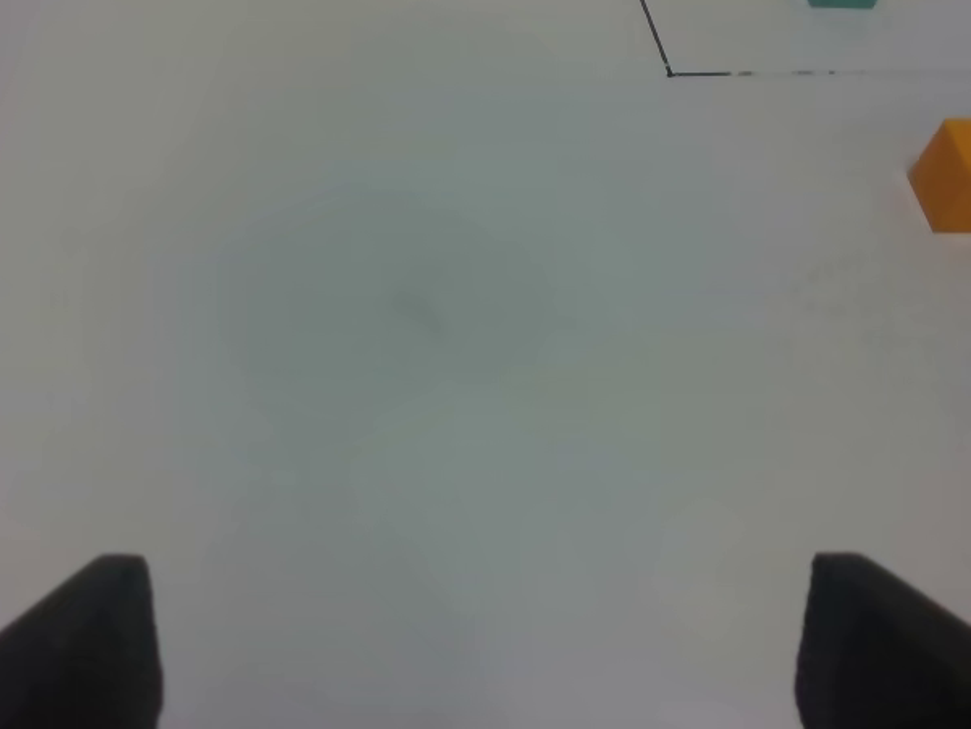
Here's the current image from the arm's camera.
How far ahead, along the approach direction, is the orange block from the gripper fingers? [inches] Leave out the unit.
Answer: 14.6
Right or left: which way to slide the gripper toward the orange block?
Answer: right
